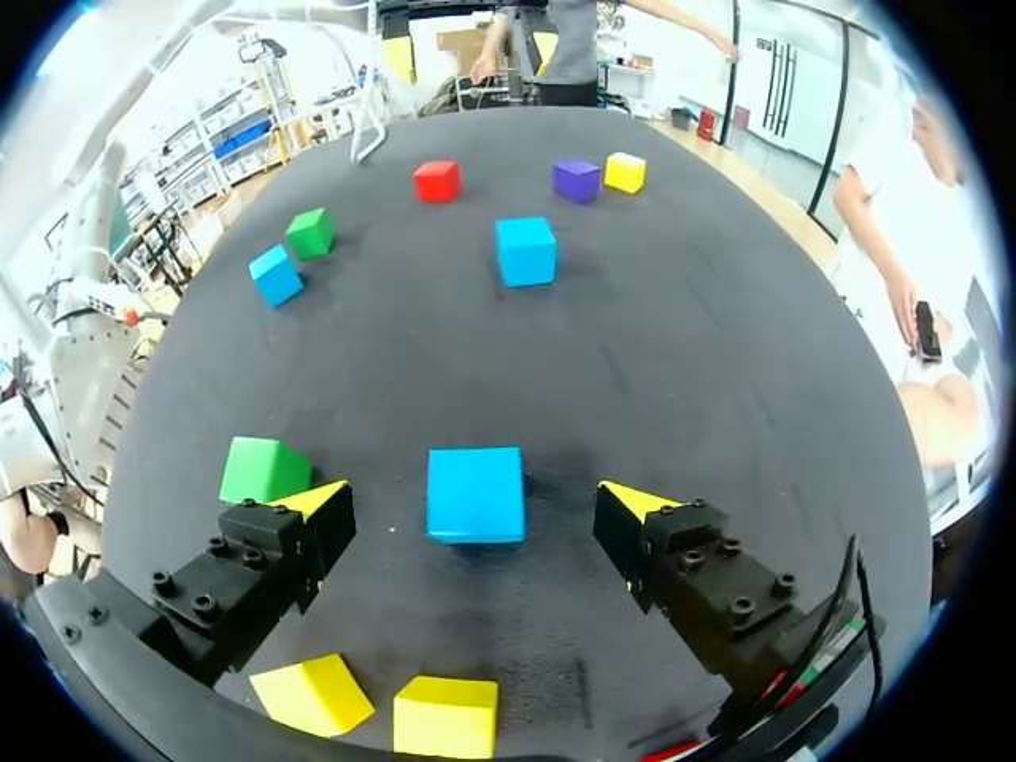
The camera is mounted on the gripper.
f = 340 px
(1) gripper aperture needed for the blue cube in inches? Number only.
Solution: 1.2
